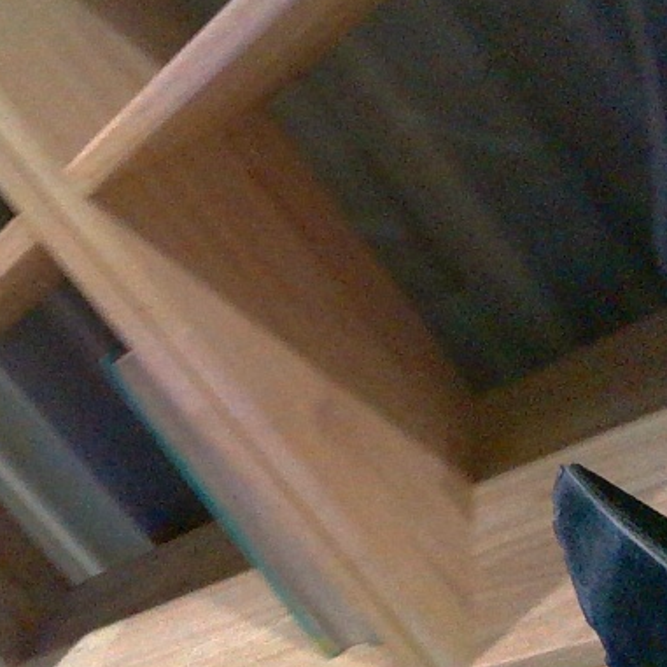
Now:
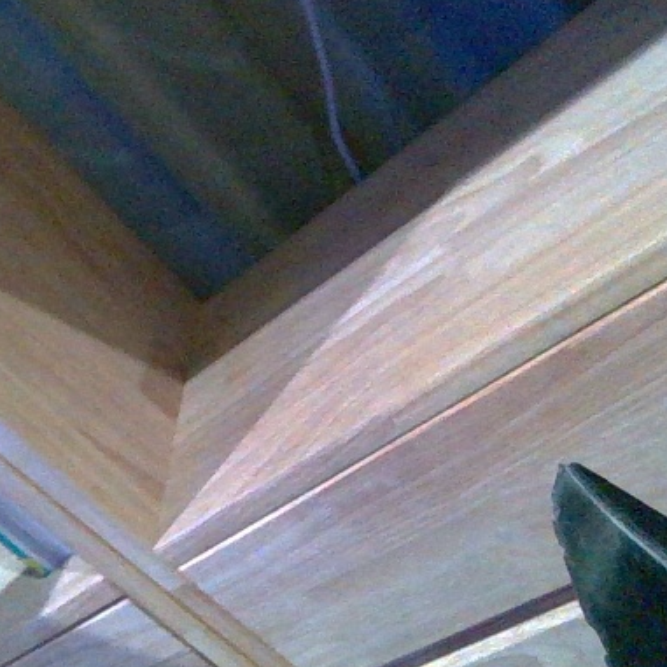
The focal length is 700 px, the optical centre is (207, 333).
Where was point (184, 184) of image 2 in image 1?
[463, 268]
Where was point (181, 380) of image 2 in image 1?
[473, 480]
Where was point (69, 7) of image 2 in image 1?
[377, 91]
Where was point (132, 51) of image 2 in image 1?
[433, 136]
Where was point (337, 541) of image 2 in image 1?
out of view
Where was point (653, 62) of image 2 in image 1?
out of view
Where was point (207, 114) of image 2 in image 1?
[501, 203]
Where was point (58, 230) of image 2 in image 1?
[368, 317]
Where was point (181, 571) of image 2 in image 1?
out of view
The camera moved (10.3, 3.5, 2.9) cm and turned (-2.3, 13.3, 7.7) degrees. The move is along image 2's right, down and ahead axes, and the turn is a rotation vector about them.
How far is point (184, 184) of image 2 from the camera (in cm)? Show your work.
Same point in image 1: (463, 268)
Lens distortion: small
With the camera's turn undone = (463, 268) rotated by (2.3, -13.3, -7.7) degrees = (279, 222)
Parallax in x = 279 - 184 = 95 px
Pixels from centre = 279 - 207 = 72 px
Depth = (focal length · move right - pixels from centre · move ahead) / parallax = (700 · 10.3 - 72 · 2.9) / 95 = (7210 - 208.8) / 95 = 7001.2 / 95 = 73.7 cm
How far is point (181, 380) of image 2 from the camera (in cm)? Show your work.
Same point in image 1: (473, 480)
Lens distortion: small
With the camera's turn undone = (473, 480) rotated by (2.3, -13.3, -7.7) degrees = (313, 419)
Parallax in x = 313 - 181 = 132 px
Pixels from centre = 313 - 207 = 106 px
Depth = (focal length · move right - pixels from centre · move ahead) / parallax = (700 · 10.3 - 106 · 2.9) / 132 = (7210 - 307.4) / 132 = 6902.6 / 132 = 52.3 cm
